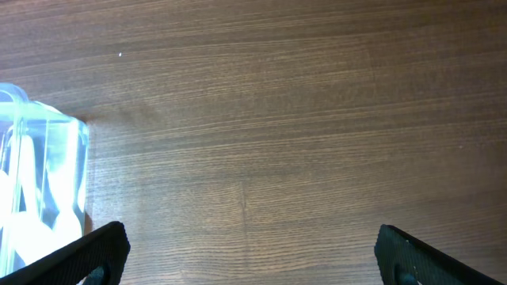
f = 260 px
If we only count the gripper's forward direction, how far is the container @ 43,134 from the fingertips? 210 mm
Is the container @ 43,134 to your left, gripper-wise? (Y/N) Y
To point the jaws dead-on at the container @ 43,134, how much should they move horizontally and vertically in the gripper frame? 254 mm left, 50 mm down
